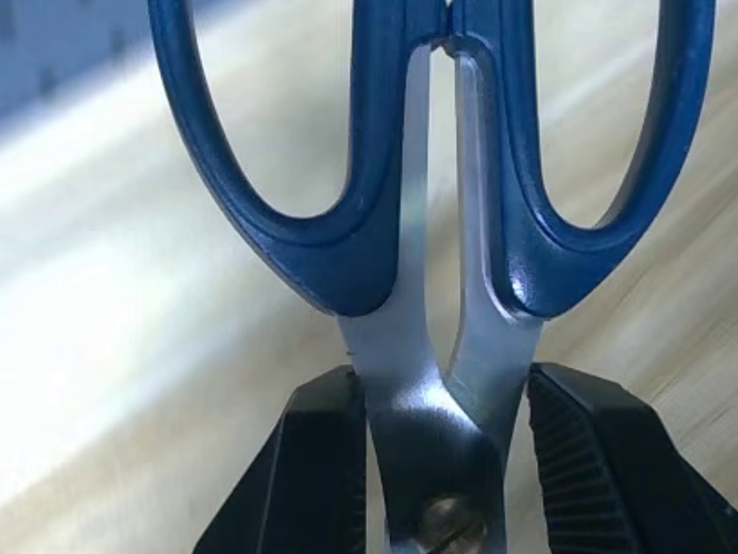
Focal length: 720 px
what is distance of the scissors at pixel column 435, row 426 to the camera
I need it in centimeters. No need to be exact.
about 9 cm
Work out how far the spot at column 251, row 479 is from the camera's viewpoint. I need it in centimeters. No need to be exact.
about 7 cm
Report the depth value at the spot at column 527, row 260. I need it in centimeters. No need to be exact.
about 9 cm
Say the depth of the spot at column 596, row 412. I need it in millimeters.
about 76 mm
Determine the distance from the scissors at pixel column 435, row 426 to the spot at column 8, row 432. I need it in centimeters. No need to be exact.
about 14 cm
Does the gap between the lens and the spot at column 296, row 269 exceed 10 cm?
no
